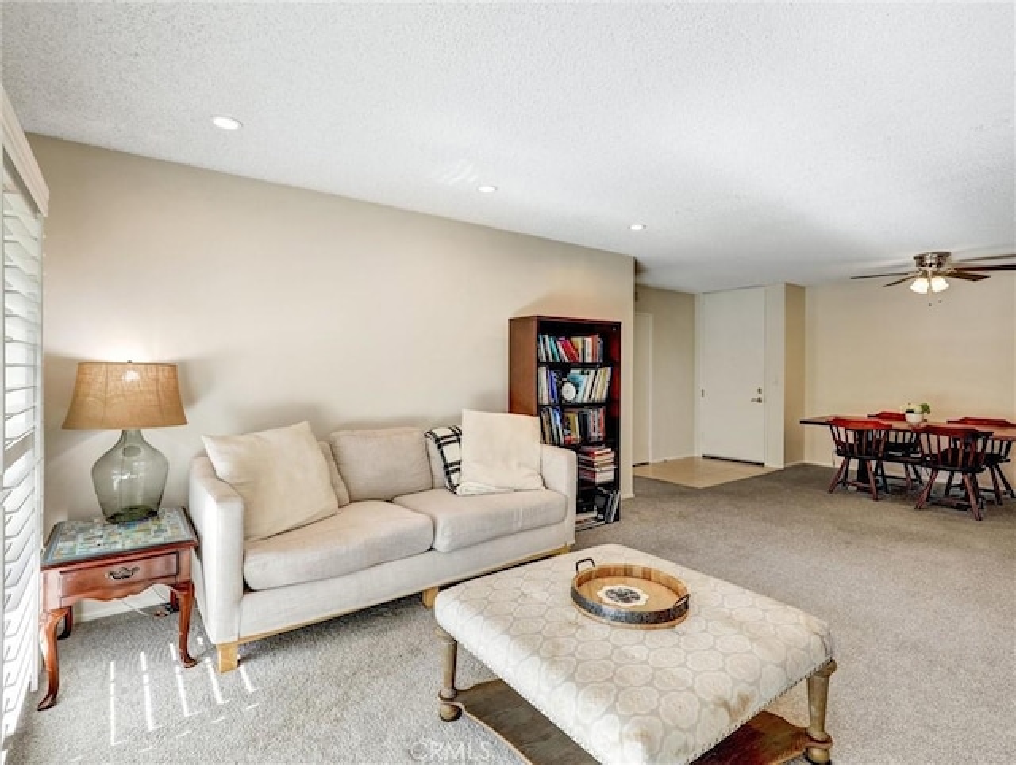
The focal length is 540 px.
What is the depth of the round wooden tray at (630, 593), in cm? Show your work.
Opposite edges: (570, 586), (689, 605)
Real span: about 39.9 cm
Span in the image = sqrt((689 - 570)^2 + (605 - 586)^2) = 121 px
Depth = focal length * real span / span in the image = 540 * 39.9 / 121 = 178.1 cm
